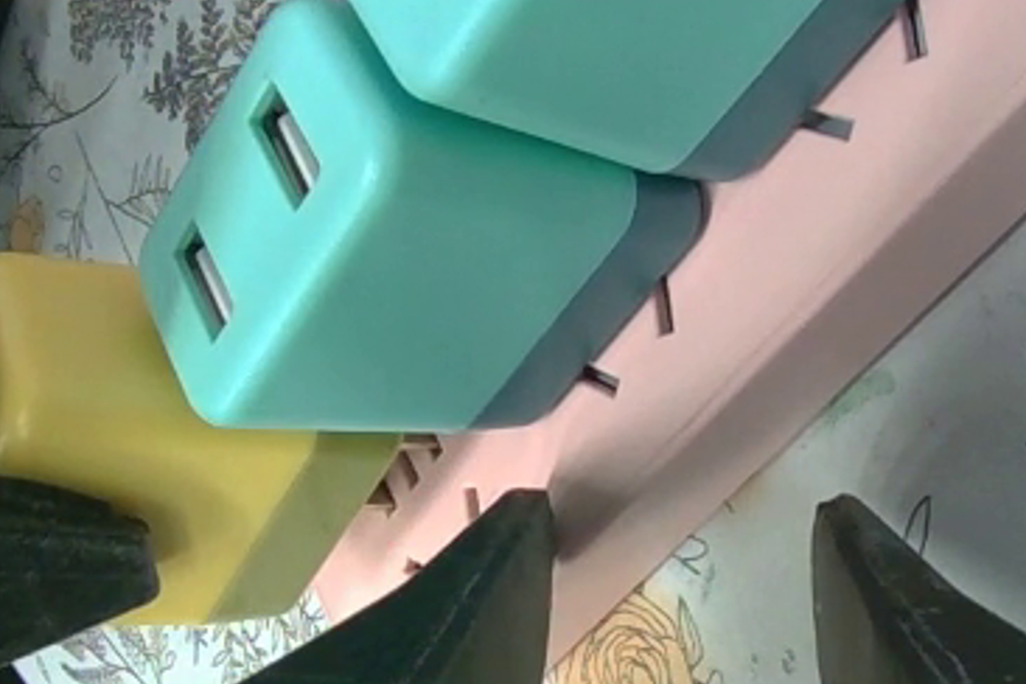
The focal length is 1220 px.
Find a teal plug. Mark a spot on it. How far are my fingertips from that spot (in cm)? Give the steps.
Where the fingertips would meet: pixel (683, 525), depth ≈ 14.9 cm
Teal plug: pixel (402, 262), depth ≈ 11.1 cm
Ahead = object depth - fingertip depth = 11.1 - 14.9 = -3.8 cm
Right of the fingertips ≈ -2.6 cm
Down from the fingertips ≈ -2.9 cm
Distance = sqrt(ahead^2 + right^2 + down^2) = sqrt((-3.8)^2 + (-2.6)^2 + (-2.9)^2) = 5.4 cm
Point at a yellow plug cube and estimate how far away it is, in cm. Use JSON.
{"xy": [54, 405], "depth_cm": 11.7}
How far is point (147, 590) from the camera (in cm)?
13.2
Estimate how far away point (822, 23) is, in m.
0.115
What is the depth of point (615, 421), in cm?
14.6
